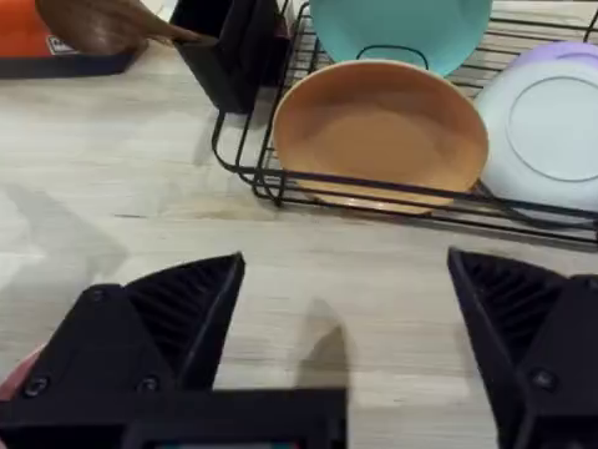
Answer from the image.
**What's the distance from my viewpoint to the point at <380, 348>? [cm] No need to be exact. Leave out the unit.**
40

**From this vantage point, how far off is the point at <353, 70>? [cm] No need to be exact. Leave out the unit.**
32

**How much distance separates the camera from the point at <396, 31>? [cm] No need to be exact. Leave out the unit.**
47

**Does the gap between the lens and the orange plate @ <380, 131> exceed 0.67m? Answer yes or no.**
no

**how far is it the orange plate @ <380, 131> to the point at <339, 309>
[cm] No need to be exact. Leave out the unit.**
16

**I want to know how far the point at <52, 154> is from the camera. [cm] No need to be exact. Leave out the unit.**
52

